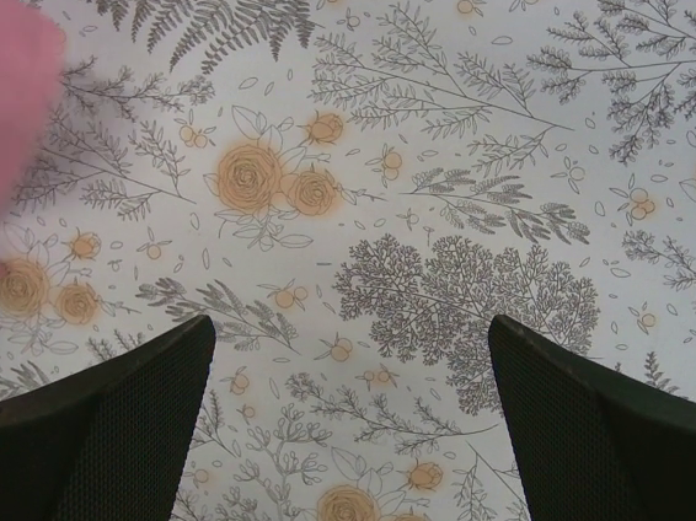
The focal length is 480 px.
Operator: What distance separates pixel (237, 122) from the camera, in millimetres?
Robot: 297 mm
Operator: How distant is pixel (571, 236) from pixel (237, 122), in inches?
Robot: 8.3 in
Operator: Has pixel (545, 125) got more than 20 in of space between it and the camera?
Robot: Nope
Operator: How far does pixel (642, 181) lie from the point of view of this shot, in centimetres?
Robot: 27.1 cm
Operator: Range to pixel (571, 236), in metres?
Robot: 0.277 m
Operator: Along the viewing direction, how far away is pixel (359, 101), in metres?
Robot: 0.288 m
